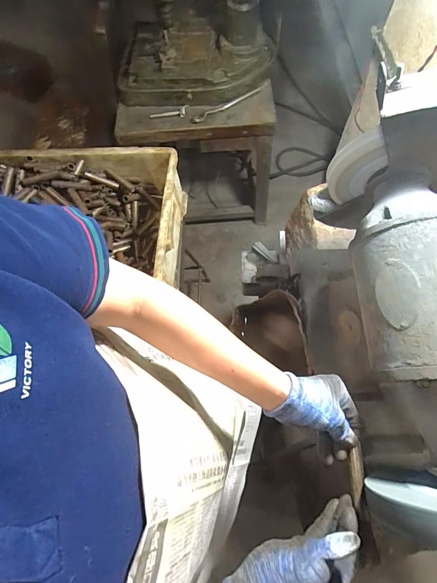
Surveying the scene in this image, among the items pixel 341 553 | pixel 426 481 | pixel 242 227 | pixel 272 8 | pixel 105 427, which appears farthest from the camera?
pixel 242 227

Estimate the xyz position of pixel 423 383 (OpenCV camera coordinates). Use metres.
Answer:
(0.210, 0.092, 0.343)

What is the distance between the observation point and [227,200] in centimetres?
168.3

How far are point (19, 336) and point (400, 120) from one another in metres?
0.431

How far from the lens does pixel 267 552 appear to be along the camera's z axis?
363 mm

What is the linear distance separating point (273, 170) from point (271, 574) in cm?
158.6

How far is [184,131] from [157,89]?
0.177m

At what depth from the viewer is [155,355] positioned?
0.473 m

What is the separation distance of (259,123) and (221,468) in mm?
911

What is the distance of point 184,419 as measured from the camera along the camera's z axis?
38.7cm

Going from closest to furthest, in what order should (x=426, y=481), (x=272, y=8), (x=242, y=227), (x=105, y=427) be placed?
(x=105, y=427) → (x=426, y=481) → (x=272, y=8) → (x=242, y=227)

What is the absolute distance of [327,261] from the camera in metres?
0.674

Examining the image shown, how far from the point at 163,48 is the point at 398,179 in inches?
36.31

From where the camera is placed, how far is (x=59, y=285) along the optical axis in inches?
9.63

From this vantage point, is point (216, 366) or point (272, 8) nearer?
point (216, 366)

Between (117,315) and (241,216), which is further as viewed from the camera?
(241,216)

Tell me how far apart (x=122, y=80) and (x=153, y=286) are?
3.115 ft

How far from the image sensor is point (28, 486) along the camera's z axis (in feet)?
0.628

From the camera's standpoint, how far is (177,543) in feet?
1.035

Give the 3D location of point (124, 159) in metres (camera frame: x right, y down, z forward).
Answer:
(-0.214, -0.304, 0.709)

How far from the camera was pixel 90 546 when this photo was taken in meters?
0.223

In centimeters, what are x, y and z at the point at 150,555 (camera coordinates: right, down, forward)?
(-5.2, 20.0, 27.5)

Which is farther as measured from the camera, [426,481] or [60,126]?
[60,126]
